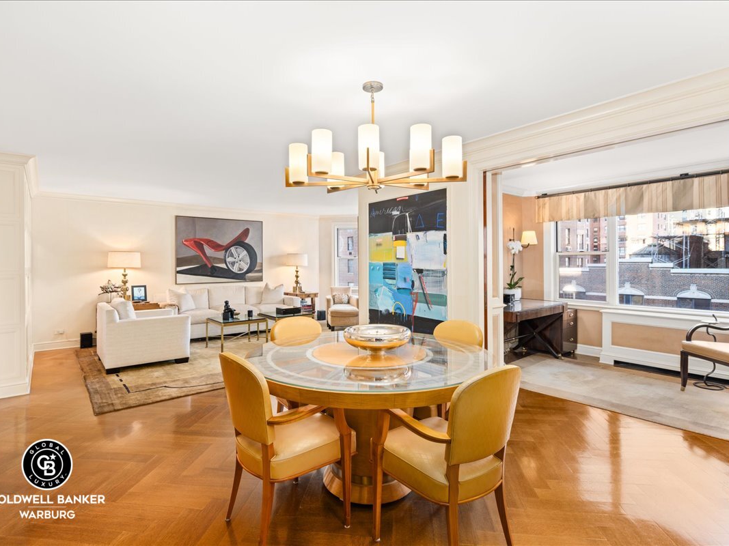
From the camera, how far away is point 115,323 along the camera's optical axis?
461cm

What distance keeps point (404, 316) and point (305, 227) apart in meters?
5.07

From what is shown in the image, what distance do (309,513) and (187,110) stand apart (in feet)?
9.14

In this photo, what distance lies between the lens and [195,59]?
2163 millimetres

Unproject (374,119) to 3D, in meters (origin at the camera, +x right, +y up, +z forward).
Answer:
(0.08, 1.17, 3.05)

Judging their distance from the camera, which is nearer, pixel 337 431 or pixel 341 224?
pixel 337 431

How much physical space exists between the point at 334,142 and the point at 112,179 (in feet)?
11.2

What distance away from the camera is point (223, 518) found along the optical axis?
2.03 m

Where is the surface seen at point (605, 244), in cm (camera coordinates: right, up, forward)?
(325, 38, 543)

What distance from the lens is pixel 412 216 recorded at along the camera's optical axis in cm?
428

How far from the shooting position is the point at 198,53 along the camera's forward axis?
2.10 meters

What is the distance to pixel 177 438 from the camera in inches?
116

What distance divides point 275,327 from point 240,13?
6.76 feet

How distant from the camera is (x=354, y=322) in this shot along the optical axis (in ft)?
23.6

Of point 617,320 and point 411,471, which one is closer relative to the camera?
point 411,471

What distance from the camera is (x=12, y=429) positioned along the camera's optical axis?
10.1 ft

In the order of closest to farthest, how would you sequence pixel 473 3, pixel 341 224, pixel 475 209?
pixel 473 3
pixel 475 209
pixel 341 224

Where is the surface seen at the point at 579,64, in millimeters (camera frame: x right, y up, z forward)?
(1216, 1180, 2271)

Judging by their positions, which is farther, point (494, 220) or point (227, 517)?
point (494, 220)

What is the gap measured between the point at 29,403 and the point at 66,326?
2927mm

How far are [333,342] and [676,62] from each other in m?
2.68

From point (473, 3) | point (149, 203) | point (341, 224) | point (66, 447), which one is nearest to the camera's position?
point (473, 3)

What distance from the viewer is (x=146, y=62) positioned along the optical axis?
220 cm
